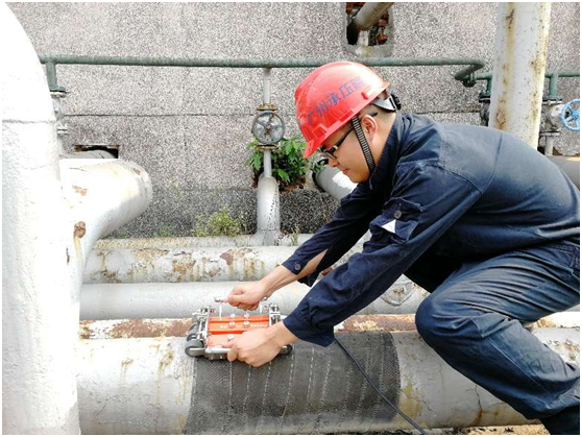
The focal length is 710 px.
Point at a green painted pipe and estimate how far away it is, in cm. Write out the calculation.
Pixel: (248, 64)
Opposite edges: (39, 57), (483, 64)
Size in pixels = √((483 − 39)² + (64 − 57)²) = 444 px
True size ≈ 251.3 cm
Depth = focal length × true size ÷ size in pixels = 710 × 251.3 ÷ 444 = 401.9 cm
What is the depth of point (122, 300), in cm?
304.9
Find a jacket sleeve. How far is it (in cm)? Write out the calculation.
Pixel: (386, 248)
Opposite edges: (300, 338), (457, 175)
Size in pixels = √((457 − 300)² + (338 − 175)²) = 226 px
True size ≈ 65.2 cm
Depth = focal length × true size ÷ size in pixels = 710 × 65.2 ÷ 226 = 204.8 cm
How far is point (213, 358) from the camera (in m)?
2.21
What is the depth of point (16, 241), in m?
1.86
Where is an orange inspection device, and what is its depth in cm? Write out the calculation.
Pixel: (225, 330)
Opposite edges: (186, 340), (281, 316)
Size in pixels = √((281 − 186)² + (340 − 316)²) = 98 px
True size ≈ 31.3 cm
Depth = focal length × true size ÷ size in pixels = 710 × 31.3 ÷ 98 = 226.8 cm
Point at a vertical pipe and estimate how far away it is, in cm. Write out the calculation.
Pixel: (266, 104)
Opposite edges: (266, 68), (267, 176)
Size in pixels = √((267 − 266)² + (176 − 68)²) = 108 px
True size ≈ 62.8 cm
Depth = focal length × true size ÷ size in pixels = 710 × 62.8 ÷ 108 = 412.9 cm
